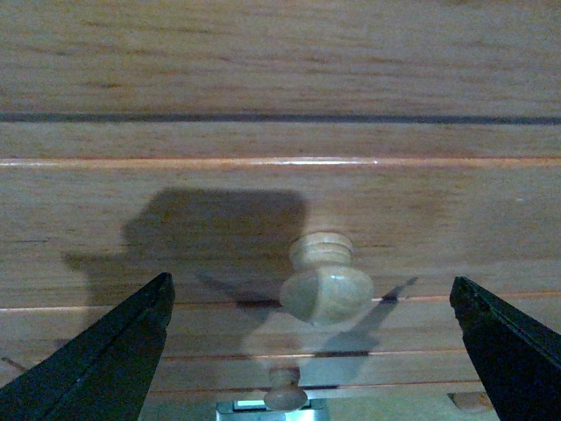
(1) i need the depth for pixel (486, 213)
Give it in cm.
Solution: About 9.2 cm.
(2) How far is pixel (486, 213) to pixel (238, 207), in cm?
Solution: Just about 6.5 cm.
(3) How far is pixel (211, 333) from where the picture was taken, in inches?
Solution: Its depth is about 6.0 in.
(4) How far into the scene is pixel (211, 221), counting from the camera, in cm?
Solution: Roughly 8.9 cm.
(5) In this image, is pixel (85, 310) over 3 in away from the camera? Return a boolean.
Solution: true
